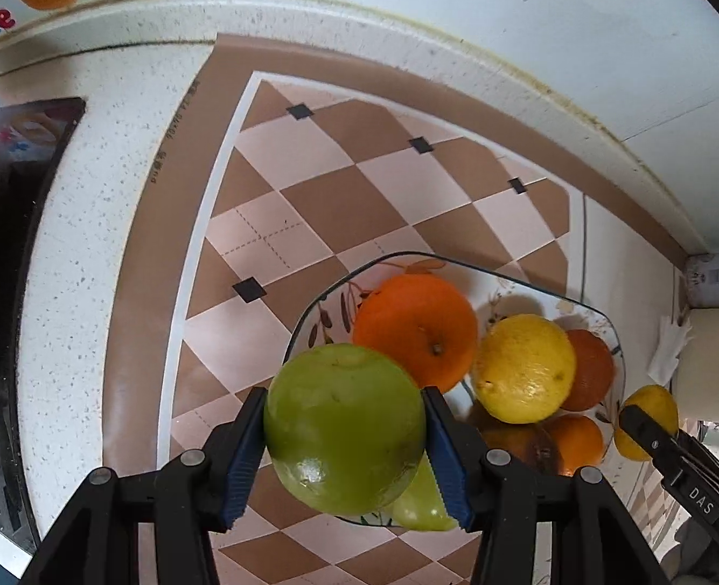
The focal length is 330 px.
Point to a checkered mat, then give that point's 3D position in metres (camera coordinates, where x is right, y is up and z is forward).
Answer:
(341,188), at (-0.011, 0.064, 0.197)

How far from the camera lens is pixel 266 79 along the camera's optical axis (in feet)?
0.624

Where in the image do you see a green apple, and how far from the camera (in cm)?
[343,428], 8.4 cm

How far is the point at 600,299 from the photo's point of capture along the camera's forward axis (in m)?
0.246

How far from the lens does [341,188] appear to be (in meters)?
0.197

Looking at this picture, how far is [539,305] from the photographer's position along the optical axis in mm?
197

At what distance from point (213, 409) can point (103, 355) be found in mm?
80

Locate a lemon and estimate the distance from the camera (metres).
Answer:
(524, 369), 0.146 metres

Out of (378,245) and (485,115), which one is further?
(485,115)

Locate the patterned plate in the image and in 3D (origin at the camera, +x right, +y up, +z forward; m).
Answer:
(319,312), at (-0.020, -0.010, 0.163)

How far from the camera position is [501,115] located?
22.8 cm

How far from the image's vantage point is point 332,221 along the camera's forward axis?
19.4 centimetres

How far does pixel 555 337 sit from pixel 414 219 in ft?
0.365

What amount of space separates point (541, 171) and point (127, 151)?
31.6 cm

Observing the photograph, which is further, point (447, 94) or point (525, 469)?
point (447, 94)

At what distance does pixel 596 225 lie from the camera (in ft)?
0.822

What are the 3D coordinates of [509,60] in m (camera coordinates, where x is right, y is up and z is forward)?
(0.112, 0.171, 0.180)

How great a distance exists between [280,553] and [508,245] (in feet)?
0.898

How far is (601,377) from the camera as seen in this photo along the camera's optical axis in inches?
6.63

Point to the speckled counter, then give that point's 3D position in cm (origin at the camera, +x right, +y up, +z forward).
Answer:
(88, 242), at (-17.4, 3.4, 15.8)

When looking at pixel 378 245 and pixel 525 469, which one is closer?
pixel 525 469

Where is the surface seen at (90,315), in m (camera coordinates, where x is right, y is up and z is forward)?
(-0.168, -0.012, 0.156)
